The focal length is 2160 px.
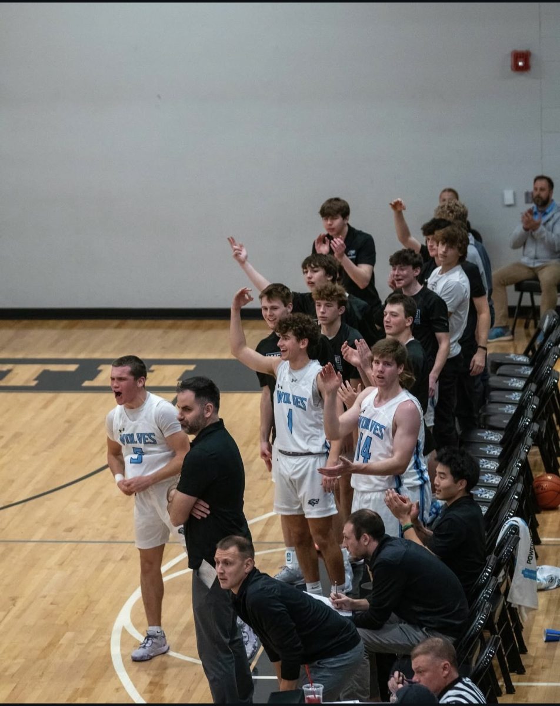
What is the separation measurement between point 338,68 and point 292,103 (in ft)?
2.33

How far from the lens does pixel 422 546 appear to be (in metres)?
9.76

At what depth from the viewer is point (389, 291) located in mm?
25447

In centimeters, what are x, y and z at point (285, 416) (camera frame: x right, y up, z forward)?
(3, -36, 1201)

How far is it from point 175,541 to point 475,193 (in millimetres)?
10760

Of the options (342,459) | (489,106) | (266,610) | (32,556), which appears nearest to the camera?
(266,610)

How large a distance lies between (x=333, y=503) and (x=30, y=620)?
2.04 meters

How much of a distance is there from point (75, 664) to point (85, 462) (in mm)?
6051

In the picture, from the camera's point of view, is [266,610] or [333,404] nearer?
[266,610]

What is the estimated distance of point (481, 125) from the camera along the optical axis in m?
24.5

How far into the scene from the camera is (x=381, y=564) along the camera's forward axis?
9423 mm

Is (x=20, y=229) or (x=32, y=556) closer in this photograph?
(x=32, y=556)

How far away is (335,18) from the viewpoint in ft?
80.6

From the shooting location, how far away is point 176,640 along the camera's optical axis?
12223 mm

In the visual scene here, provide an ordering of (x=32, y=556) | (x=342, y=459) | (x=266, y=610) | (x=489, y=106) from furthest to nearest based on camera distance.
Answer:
(x=489, y=106), (x=32, y=556), (x=342, y=459), (x=266, y=610)

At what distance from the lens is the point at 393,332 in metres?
12.6

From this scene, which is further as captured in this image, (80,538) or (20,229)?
(20,229)

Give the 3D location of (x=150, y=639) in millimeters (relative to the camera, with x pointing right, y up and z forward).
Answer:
(-711, -1579, 11866)

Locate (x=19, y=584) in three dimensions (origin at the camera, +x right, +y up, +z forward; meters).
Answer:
(-1.65, -1.47, 13.67)

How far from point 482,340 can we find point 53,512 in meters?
3.41

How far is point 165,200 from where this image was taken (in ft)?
84.9

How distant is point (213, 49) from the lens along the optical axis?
25.1m

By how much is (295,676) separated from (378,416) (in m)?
2.56
